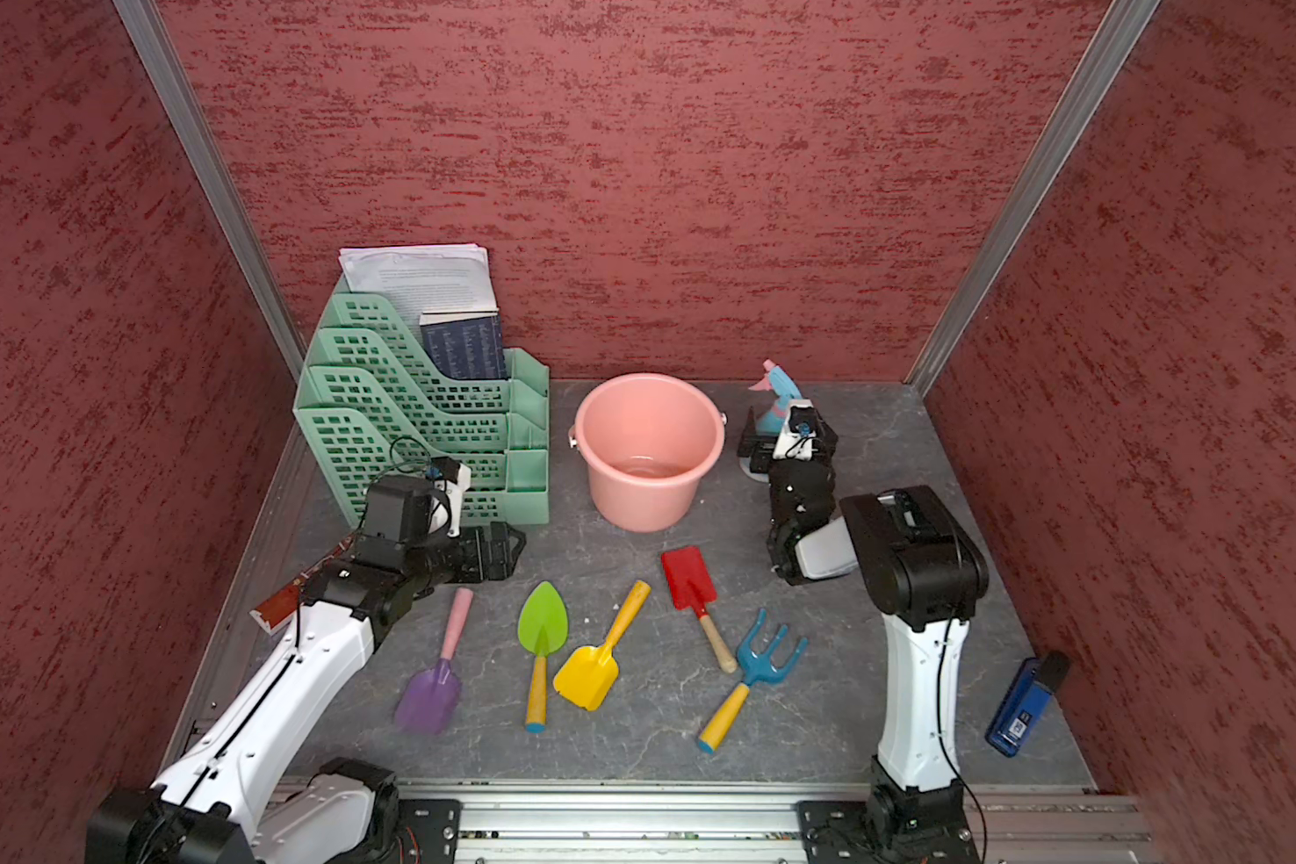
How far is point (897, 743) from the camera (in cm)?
65.7
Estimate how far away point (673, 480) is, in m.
0.872
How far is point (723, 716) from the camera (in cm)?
83.3
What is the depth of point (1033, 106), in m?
0.869
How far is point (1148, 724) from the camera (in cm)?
76.3
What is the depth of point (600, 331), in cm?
117.3
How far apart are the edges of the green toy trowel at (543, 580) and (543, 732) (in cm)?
21.1
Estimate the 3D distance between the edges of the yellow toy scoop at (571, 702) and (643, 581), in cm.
19.5
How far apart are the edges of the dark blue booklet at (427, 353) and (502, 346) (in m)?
0.129
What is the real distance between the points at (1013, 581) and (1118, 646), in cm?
19.7
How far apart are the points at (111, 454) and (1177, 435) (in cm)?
123.9
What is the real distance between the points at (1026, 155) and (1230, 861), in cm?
89.3
